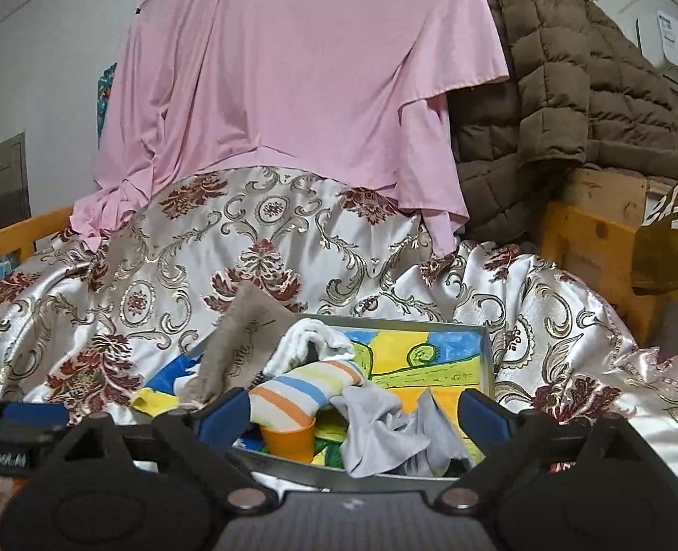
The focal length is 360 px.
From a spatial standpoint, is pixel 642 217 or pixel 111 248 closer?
pixel 642 217

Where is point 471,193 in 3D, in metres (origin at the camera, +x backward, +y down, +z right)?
(-0.672, -0.164, 0.257)

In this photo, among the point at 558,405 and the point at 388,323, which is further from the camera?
the point at 388,323

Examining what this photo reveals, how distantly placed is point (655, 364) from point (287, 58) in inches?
43.12

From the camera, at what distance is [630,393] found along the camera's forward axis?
0.710 feet

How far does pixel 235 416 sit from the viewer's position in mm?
117

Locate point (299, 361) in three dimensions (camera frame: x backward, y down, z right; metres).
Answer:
(-0.343, 0.082, -0.039)

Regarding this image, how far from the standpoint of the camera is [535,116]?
503 mm

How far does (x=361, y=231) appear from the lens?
627mm

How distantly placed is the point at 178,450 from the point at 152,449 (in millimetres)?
14

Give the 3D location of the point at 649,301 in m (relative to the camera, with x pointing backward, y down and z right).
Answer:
(-0.317, 0.022, 0.370)

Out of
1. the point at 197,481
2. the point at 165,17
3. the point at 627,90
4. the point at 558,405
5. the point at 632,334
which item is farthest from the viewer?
the point at 165,17

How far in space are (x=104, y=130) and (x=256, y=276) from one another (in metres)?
0.925

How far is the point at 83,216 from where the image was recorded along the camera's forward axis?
73.0 cm

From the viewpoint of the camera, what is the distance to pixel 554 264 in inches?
19.30

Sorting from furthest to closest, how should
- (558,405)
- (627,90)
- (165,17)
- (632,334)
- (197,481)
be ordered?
1. (165,17)
2. (627,90)
3. (632,334)
4. (558,405)
5. (197,481)

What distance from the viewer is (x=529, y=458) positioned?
0.207ft

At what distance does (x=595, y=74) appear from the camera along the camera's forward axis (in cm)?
51.2

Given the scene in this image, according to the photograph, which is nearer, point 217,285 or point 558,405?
point 558,405

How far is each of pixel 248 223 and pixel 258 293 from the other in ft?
1.183

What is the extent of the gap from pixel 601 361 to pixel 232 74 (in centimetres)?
111.1

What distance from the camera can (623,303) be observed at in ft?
1.185

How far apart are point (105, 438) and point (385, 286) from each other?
526 millimetres
